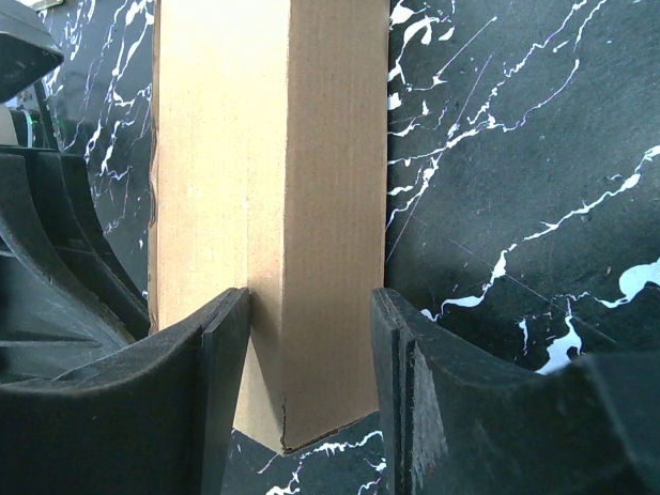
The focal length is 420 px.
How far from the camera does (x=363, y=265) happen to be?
157 mm

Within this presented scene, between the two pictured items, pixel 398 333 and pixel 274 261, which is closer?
pixel 398 333

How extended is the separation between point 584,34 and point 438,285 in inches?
3.62

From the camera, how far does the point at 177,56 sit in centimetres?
17.9

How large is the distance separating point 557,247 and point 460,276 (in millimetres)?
34

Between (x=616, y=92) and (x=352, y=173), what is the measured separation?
0.273ft

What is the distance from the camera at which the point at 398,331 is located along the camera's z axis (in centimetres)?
10.9

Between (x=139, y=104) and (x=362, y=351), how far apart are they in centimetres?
26.8

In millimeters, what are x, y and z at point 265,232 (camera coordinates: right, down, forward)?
(-21, -5, 141)

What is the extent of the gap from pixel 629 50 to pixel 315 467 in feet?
0.672

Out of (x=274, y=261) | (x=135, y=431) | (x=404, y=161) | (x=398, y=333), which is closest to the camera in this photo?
(x=135, y=431)

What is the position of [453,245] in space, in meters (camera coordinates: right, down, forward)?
(0.045, -0.001, 0.153)

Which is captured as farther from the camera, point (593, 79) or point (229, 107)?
point (229, 107)

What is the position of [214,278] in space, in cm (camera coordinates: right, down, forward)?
(-4.5, 1.2, 16.4)

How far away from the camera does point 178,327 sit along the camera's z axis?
10.4 centimetres

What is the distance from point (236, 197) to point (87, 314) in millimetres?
88

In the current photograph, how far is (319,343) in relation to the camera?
14.5 centimetres

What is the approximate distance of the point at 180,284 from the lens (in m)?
0.183

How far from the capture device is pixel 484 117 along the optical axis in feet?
0.473

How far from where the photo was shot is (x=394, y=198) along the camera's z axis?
169 mm

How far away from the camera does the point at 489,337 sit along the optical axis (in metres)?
0.145

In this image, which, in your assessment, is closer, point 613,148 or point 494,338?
point 613,148

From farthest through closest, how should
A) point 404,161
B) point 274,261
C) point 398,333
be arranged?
point 404,161 → point 274,261 → point 398,333
